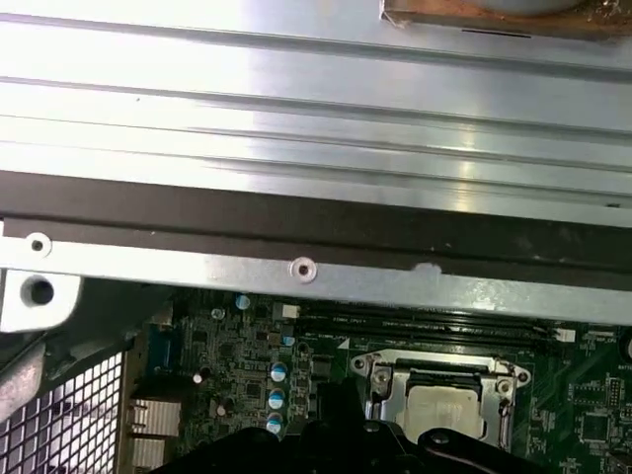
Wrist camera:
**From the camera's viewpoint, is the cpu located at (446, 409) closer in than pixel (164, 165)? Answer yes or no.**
yes

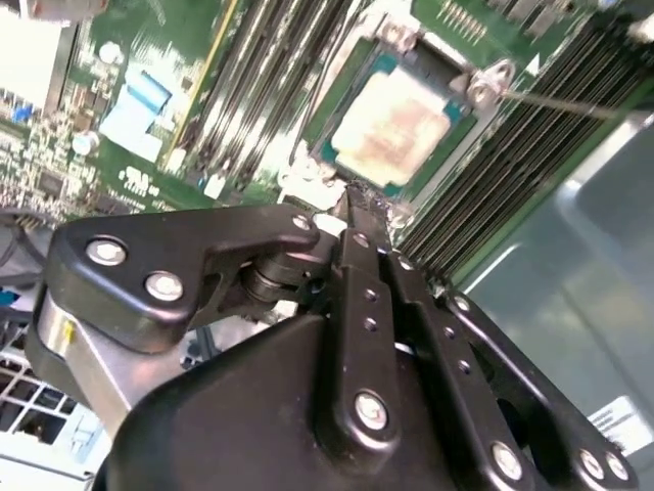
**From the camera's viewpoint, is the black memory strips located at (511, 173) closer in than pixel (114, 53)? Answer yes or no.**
no

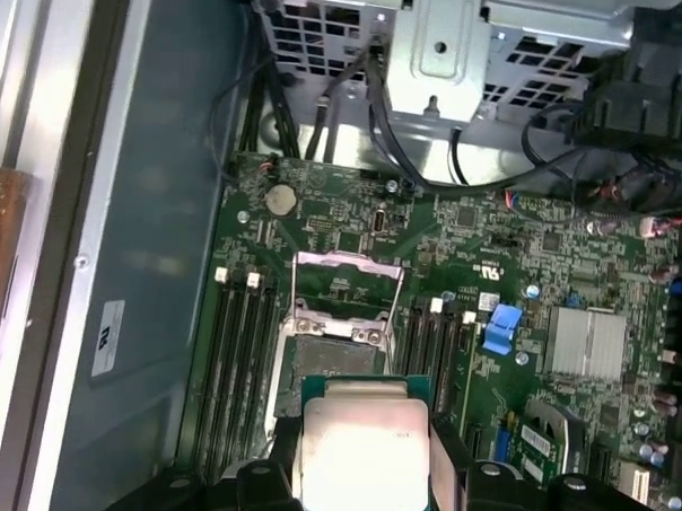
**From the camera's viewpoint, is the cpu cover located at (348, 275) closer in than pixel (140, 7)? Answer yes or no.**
no

